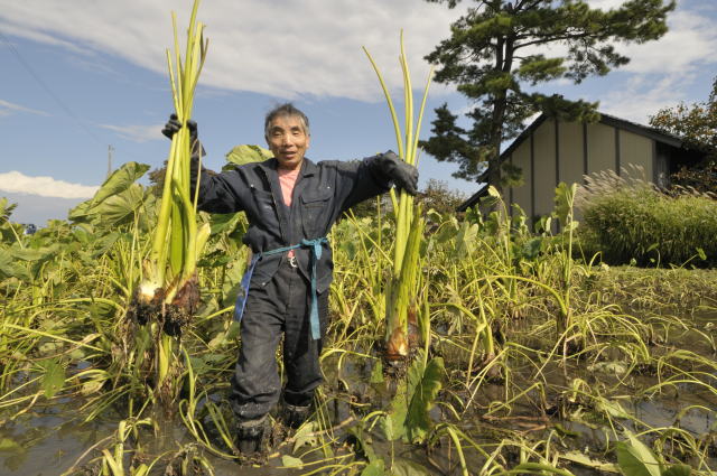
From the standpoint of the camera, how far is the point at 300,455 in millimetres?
1423

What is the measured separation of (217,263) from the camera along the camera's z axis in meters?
2.31

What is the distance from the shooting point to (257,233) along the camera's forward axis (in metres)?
1.69

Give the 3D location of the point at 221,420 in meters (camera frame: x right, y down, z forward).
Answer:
(-0.50, 0.66, 1.61)

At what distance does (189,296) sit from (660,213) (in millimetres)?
8047

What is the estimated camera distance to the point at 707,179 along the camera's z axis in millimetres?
11422

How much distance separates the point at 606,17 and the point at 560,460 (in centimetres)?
1468

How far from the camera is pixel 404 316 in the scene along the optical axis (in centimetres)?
148

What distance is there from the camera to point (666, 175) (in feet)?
41.3

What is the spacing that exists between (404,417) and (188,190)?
3.41ft

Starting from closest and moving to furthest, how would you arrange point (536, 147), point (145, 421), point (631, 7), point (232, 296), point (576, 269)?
1. point (145, 421)
2. point (232, 296)
3. point (576, 269)
4. point (631, 7)
5. point (536, 147)

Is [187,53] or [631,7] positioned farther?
[631,7]

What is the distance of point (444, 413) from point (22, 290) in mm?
2623

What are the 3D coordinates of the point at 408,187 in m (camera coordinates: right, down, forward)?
(0.17, -0.18, 1.55)

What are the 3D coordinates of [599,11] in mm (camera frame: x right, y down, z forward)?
(6759, -6336, 12453)

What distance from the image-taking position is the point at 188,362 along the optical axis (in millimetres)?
1652

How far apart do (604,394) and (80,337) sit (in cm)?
258

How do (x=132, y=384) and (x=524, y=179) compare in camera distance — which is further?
(x=524, y=179)

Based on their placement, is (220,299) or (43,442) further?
(220,299)

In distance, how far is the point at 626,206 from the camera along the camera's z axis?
7746 millimetres

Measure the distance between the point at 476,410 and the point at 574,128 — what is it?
569 inches

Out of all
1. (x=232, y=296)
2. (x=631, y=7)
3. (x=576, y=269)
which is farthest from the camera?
(x=631, y=7)

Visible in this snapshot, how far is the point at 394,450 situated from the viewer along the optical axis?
1426 millimetres
